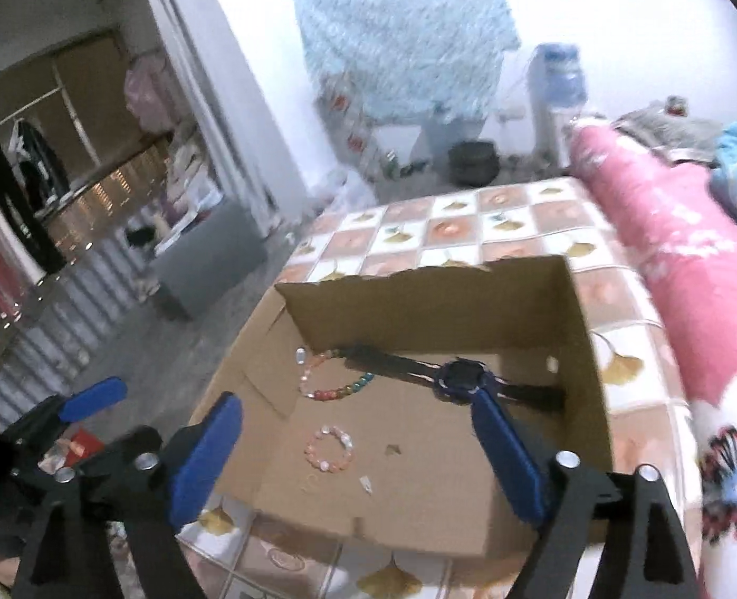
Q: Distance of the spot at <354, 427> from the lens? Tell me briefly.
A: Somewhere near 12.2 inches.
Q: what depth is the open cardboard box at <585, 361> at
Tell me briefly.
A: 7.2 inches.
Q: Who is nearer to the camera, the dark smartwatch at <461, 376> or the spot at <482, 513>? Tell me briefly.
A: The spot at <482, 513>, it seems.
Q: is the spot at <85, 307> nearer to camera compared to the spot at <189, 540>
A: nope
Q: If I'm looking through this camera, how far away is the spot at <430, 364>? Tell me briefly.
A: Maybe 12.9 inches.
